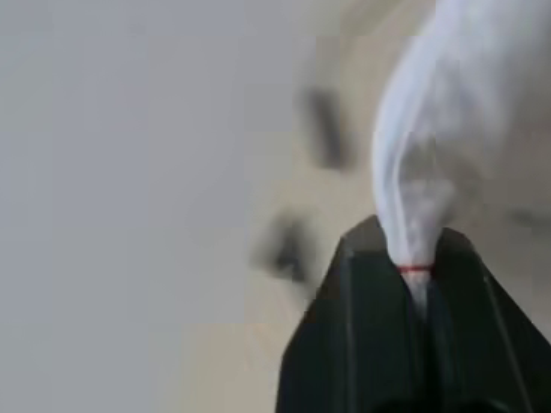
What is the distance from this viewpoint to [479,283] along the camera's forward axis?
0.068 metres

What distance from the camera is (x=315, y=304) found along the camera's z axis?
70 mm

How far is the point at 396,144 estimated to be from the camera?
0.245ft

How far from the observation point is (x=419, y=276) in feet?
0.228
